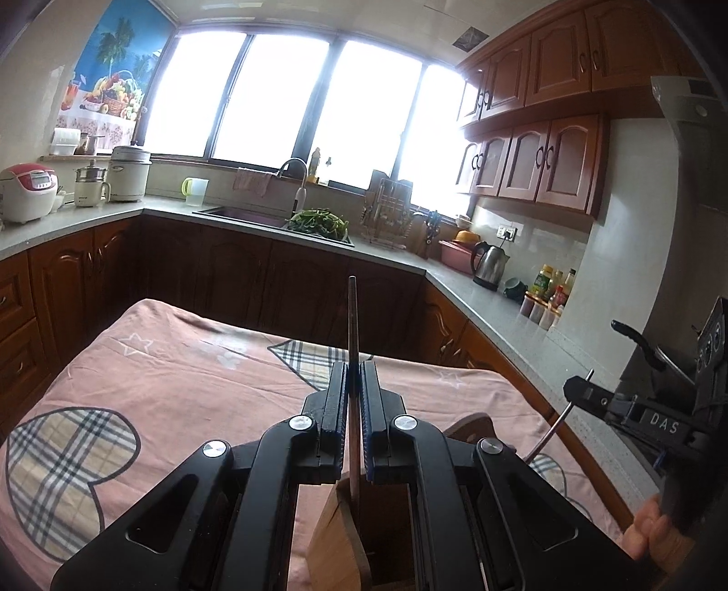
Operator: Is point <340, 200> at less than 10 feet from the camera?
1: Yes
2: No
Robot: 1
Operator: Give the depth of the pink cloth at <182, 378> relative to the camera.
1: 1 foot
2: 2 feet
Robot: 1
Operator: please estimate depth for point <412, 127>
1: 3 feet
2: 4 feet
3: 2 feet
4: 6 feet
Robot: 4
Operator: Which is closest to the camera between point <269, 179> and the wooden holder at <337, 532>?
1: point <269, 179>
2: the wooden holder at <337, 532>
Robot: 2
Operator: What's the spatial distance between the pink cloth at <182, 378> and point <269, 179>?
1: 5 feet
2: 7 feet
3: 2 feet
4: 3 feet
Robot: 1
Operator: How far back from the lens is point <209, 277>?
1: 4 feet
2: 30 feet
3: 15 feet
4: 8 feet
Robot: 1
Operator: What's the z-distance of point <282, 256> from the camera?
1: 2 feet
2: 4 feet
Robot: 2
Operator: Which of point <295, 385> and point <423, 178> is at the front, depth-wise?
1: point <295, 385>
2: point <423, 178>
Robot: 1
